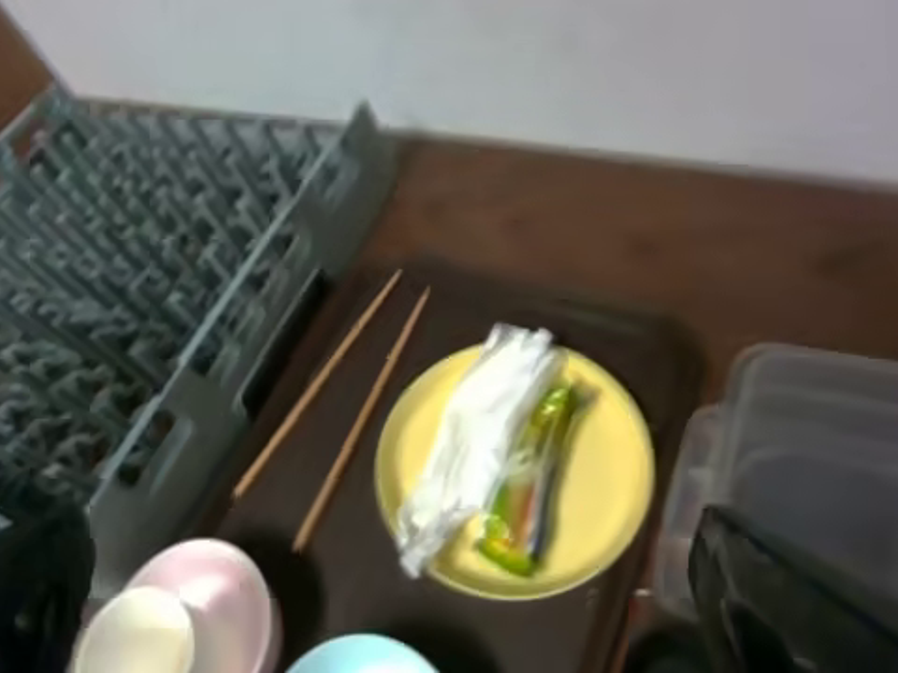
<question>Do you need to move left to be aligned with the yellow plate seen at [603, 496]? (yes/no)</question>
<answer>no</answer>
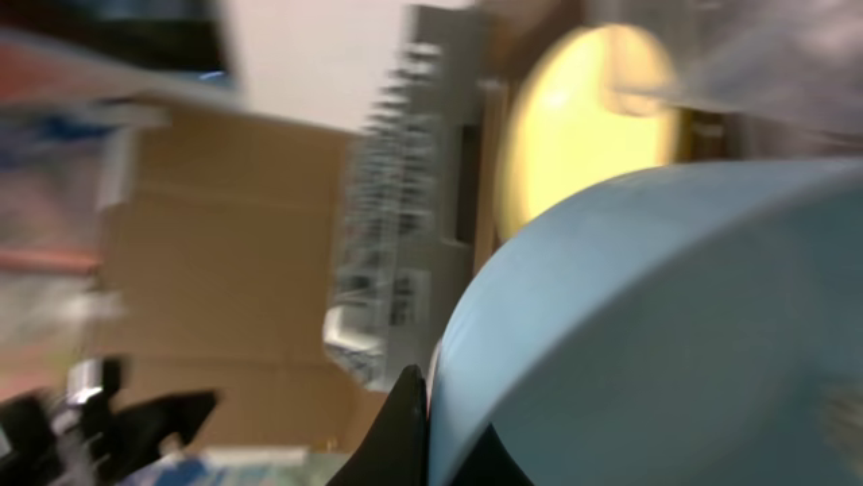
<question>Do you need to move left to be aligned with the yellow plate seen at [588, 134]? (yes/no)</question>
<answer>no</answer>
